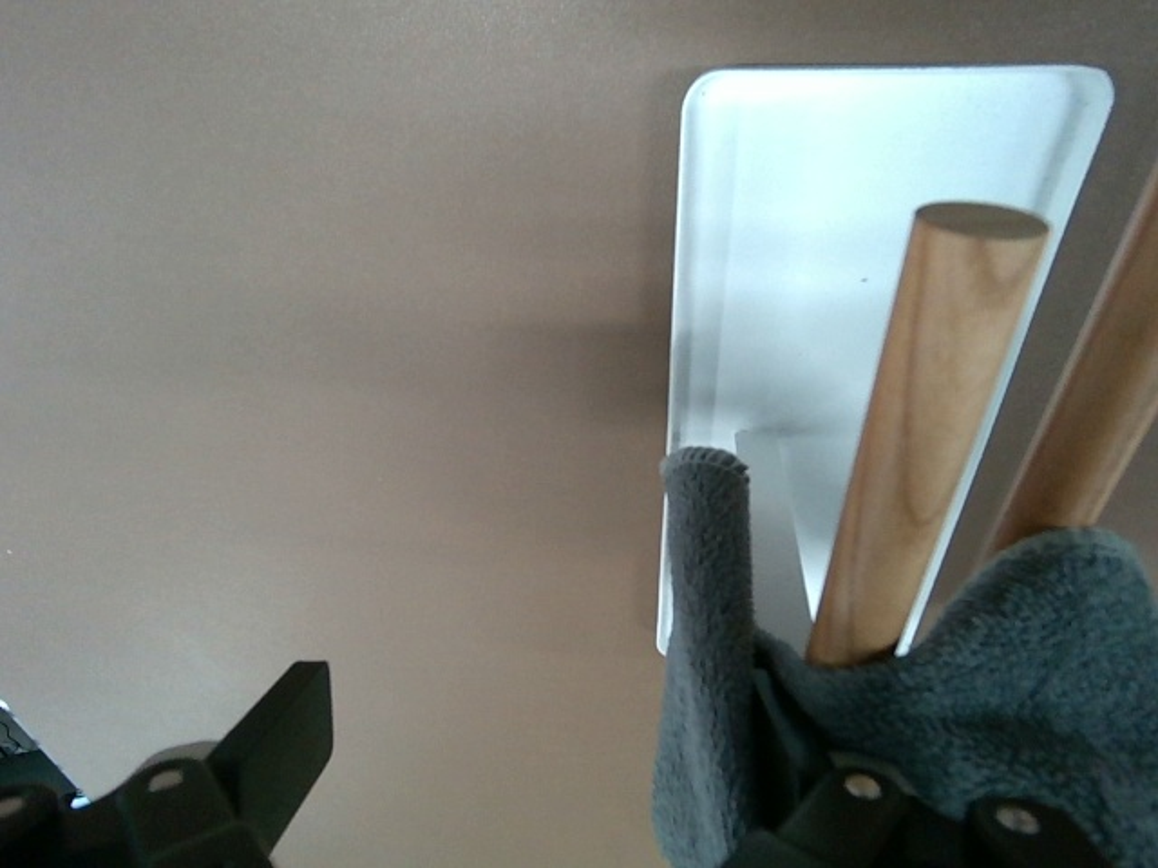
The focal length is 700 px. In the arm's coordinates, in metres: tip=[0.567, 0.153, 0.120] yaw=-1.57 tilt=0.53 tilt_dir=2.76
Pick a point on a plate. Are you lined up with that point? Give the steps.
Plate: at (797, 217)
Spot straight below the gripper: (625, 428)
Error right in the picture: about 0.051 m
Error up in the picture: about 0.083 m
Picture right, in the arm's axes = (cos(yaw), sin(yaw)) = (cos(-1.57), sin(-1.57)) = (0.001, -1.000)
Picture up, in the arm's axes = (-sin(yaw), cos(yaw)) = (1.000, 0.001)
Move = error right * picture right + error up * picture up = 0.051 * (0.001, -1.000) + 0.083 * (1.000, 0.001) = (0.083, -0.051) m
Goal = tip + move = (0.567, 0.153) + (0.083, -0.051) = (0.650, 0.102) m
Length of the move = sqrt(0.083^2 + (-0.051)^2) = 0.097 m
Lined up (within 0.02 m)? 0.097 >= 0.02, so no
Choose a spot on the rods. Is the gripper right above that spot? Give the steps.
Rods: at (923, 436)
Spot straight below the gripper: (625, 428)
Error right in the picture: about 0.061 m
Error up in the picture: about 0.091 m
Picture right, in the arm's axes = (cos(yaw), sin(yaw)) = (cos(-1.57), sin(-1.57)) = (0.001, -1.000)
Picture up, in the arm's axes = (-sin(yaw), cos(yaw)) = (1.000, 0.001)
Move = error right * picture right + error up * picture up = 0.061 * (0.001, -1.000) + 0.091 * (1.000, 0.001) = (0.091, -0.061) m
Goal = tip + move = (0.567, 0.153) + (0.091, -0.061) = (0.658, 0.092) m
Length of the move = sqrt(0.091^2 + (-0.061)^2) = 0.110 m
Lined up (within 0.02 m)? 0.110 >= 0.02, so no
